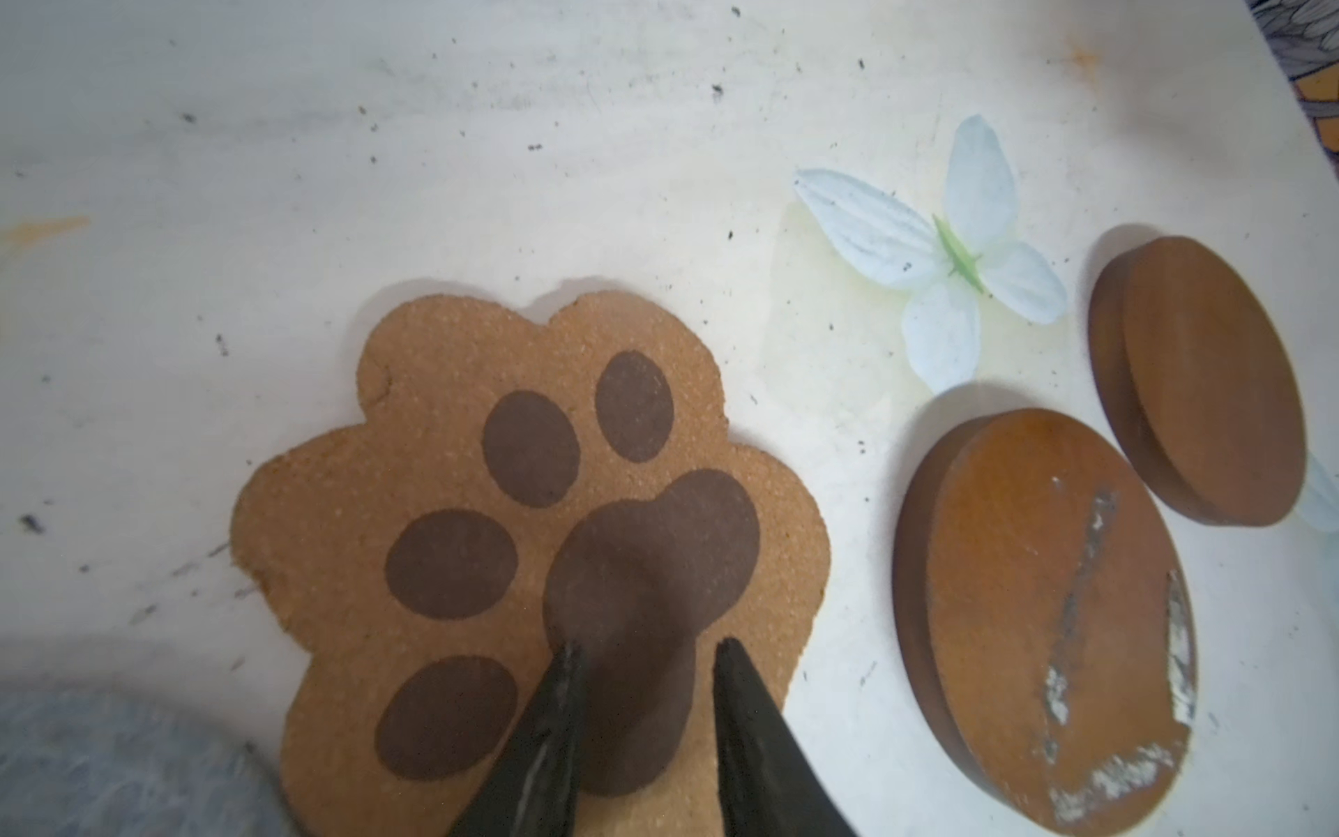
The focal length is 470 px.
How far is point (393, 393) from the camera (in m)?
0.099
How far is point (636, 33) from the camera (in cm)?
14.5
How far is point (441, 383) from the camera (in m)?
0.102
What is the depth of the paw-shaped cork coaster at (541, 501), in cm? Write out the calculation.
Real size ≈ 12.6 cm
Edge pixels: (241, 566), (829, 562)
Size in the image = √((829 − 241)² + (566 − 562)²) = 588 px
Depth = focal length × real size / size in the image = 470 × 12.6 / 588 = 10.1 cm
